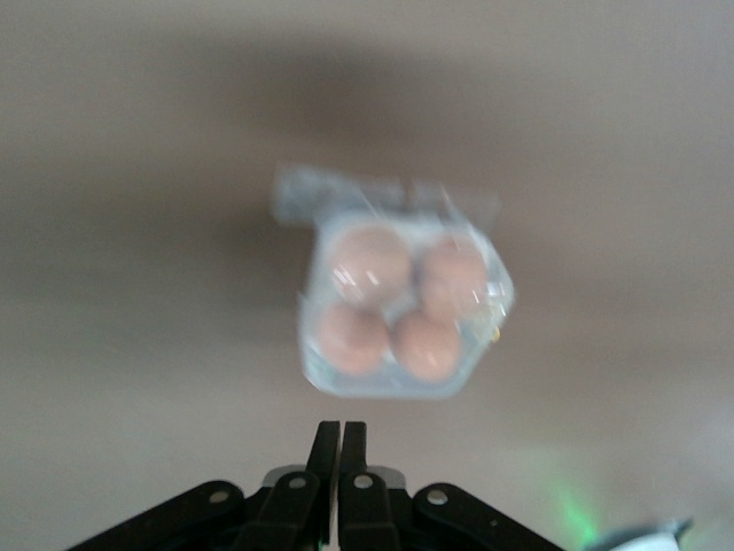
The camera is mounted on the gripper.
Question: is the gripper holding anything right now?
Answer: no, it doesn't look like it's holding or touching anything.

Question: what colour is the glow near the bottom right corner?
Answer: bright green

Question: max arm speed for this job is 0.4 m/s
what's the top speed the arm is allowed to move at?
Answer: 0.4 m/s

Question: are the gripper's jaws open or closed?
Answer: the jaws look closed, or very nearly so.

Question: Estimate how far point (198, 419) lies from the spot at pixel (396, 305) in the physical scene. [inches]
Answer: 7.5

